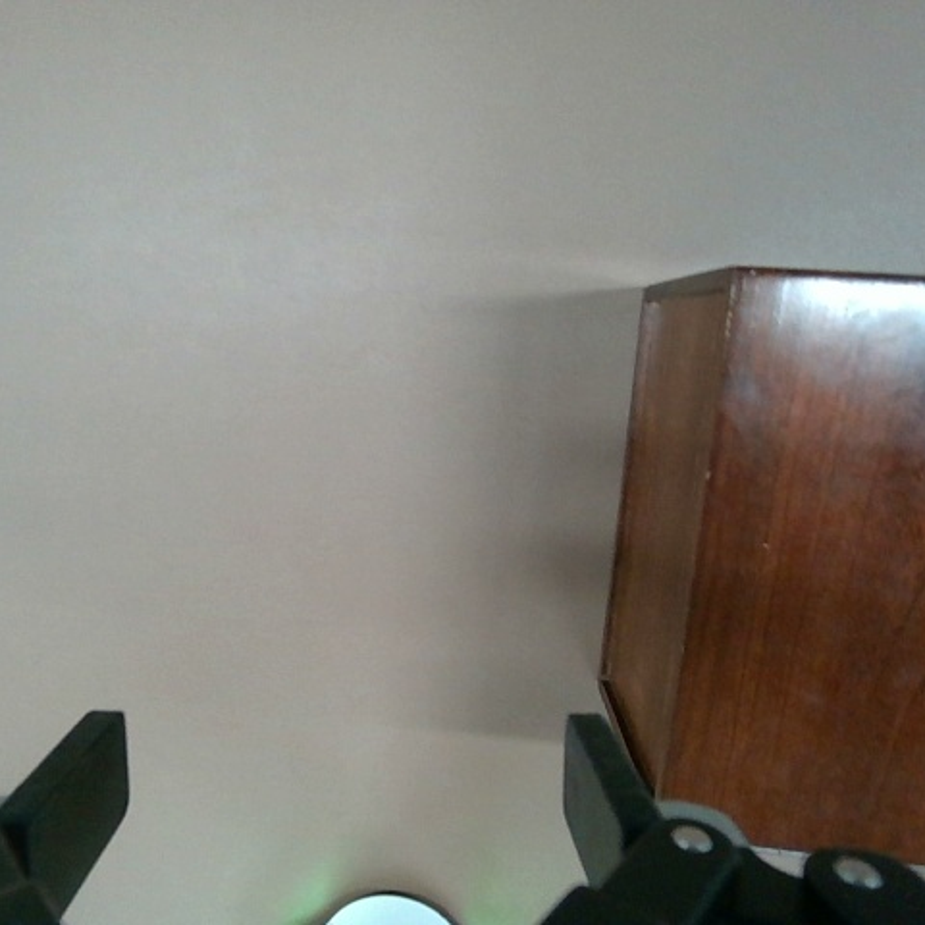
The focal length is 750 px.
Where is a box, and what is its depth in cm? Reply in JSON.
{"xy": [818, 559], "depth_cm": 41.5}
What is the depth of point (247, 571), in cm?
68.0
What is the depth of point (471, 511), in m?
0.65
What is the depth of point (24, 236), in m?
0.64
